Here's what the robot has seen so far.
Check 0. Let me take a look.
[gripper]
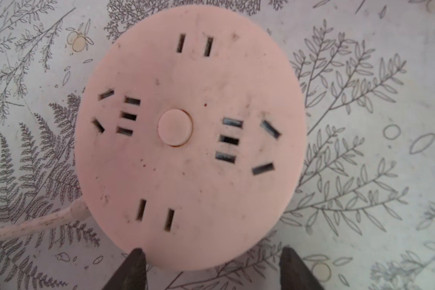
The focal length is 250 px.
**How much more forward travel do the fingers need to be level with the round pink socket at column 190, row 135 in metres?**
Approximately 0.018 m.

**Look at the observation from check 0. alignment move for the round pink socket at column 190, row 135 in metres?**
0.008 m to the left and 0.040 m up.

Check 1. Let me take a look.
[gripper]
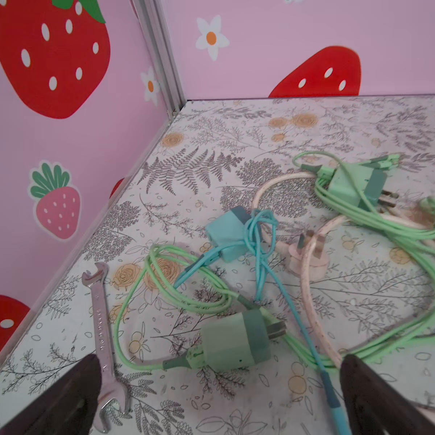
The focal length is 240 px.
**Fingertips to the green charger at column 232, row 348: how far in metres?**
Approximately 0.079 m.

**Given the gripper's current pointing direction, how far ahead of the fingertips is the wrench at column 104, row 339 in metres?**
Approximately 0.096 m.

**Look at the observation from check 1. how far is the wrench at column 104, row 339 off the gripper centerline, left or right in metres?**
0.106 m to the left.

